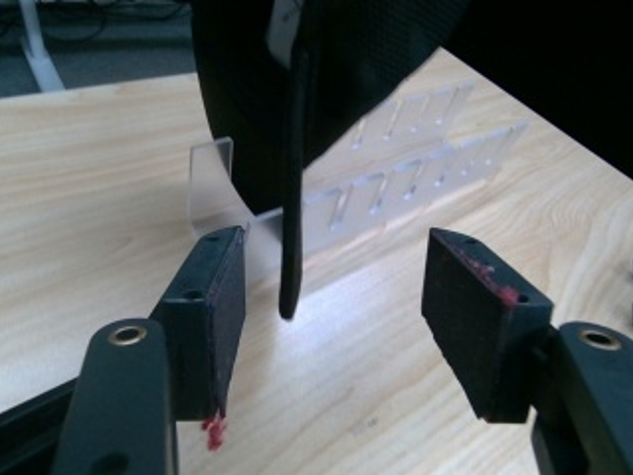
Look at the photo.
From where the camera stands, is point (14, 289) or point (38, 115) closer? Point (14, 289), it seems.
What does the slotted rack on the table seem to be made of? It seems to be made of clear plastic.
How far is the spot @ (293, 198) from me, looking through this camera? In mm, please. Approximately 145 millimetres.
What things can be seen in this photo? There are two dark gripper fingers, a clear slotted rack, a large black object and a light wood-look tabletop.
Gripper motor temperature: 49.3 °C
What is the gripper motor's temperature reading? The gripper motor temperature reads 49.3 °C.
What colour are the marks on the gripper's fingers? The marks on the gripper's fingers are a reddish pink.
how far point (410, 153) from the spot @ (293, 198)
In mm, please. About 312 millimetres apart.
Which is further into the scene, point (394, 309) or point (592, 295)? Point (592, 295) sits farther back.
